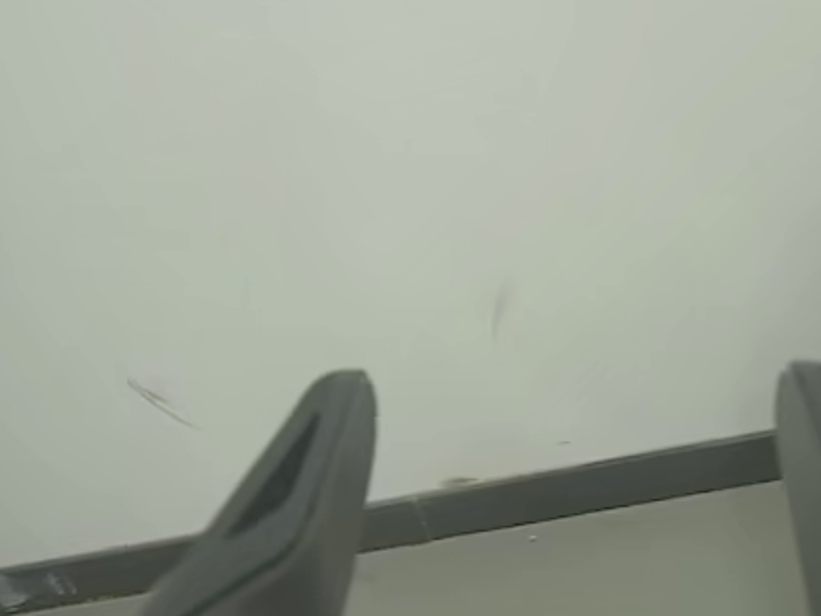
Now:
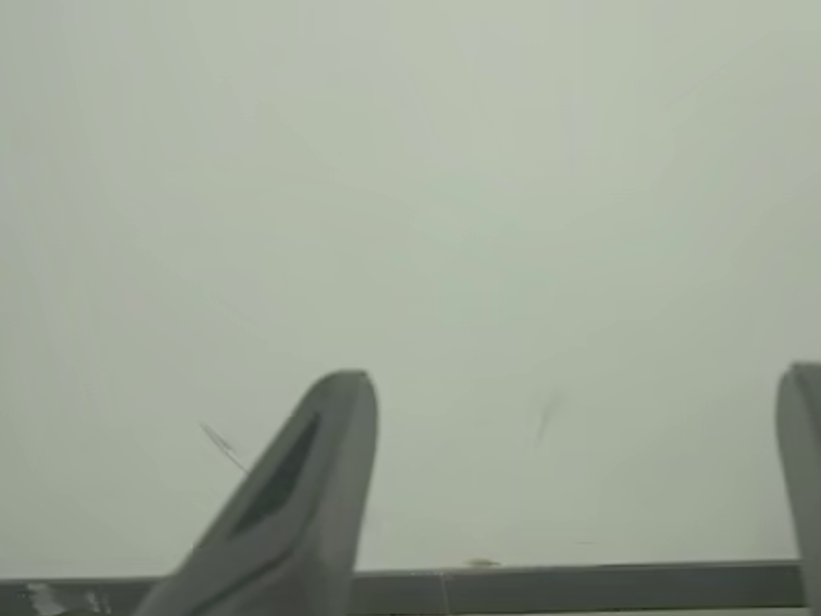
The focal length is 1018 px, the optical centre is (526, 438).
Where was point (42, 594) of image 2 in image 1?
[0, 585]
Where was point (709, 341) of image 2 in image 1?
[658, 201]
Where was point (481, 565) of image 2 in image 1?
[453, 485]
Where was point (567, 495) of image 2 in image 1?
[531, 396]
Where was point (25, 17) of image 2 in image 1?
out of view
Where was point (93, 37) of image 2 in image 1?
out of view
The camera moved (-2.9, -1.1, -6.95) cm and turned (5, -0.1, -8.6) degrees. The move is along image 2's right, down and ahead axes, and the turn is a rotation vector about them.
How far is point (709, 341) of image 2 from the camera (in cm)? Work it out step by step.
In image 1: (658, 201)
Lens distortion: small
Without the rotation = (658, 201) rotated by (-5, 0.1, 8.6) degrees = (685, 315)
Disparity in y = 315 - 341 = -26 px
Pixels from centre = 315 - 438 = -123 px
Depth = (focal length * move down - pixels from centre * move ahead) / disparity = (1018 * (-1.1) - (-123) * (-6.95)) / (-26) = (-1119.8 - 854.85) / (-26) = -1974.65 / (-26) = 75.9 cm
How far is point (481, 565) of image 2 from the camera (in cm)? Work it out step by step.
In image 1: (453, 485)
Lens distortion: small
Without the rotation = (453, 485) rotated by (-5, 0.1, 8.6) degrees = (441, 563)
Disparity in x = 441 - 481 = -40 px
Pixels from centre = 441 - 526 = -85 px
Depth = (focal length * move right - pixels from centre * move ahead) / disparity = (1018 * (-2.9) - (-85) * (-6.95)) / (-40) = (-2952.2 - 590.75) / (-40) = -3542.95 / (-40) = 88.6 cm
